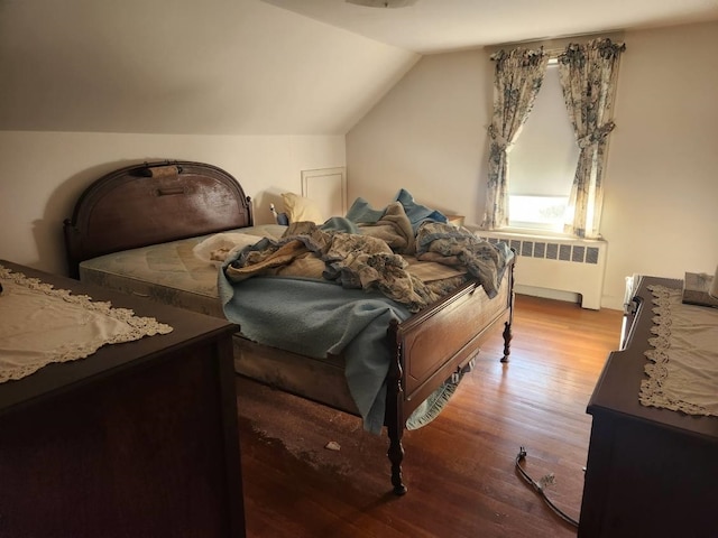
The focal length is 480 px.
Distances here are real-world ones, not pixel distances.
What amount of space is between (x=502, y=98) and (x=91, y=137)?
3.41m

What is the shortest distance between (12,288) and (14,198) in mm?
1542

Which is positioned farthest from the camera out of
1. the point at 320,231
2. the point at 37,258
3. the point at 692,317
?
the point at 37,258

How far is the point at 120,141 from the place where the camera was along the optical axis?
344cm

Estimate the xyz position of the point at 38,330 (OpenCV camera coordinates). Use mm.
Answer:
(-865, 165, 1287)

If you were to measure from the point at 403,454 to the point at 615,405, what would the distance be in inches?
47.5

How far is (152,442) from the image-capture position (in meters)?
1.18

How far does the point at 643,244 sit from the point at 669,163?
0.70 meters

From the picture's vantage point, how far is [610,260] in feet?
14.0

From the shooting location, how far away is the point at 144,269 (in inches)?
114

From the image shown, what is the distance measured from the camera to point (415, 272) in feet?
8.26

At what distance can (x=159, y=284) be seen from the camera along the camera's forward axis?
270 centimetres

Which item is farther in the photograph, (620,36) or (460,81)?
(460,81)

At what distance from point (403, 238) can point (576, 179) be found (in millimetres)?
2114

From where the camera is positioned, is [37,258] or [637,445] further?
[37,258]

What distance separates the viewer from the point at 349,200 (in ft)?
18.7

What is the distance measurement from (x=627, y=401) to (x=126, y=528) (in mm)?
1206

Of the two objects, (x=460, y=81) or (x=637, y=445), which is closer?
(x=637, y=445)

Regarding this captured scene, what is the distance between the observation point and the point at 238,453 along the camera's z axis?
1390 millimetres

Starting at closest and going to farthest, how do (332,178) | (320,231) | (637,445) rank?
(637,445), (320,231), (332,178)

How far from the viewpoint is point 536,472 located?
7.00 ft

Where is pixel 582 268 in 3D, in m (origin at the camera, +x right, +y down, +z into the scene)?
(2.00, -0.01, 4.25)

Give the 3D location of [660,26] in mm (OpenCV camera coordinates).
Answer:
(2332, -1880, 3689)
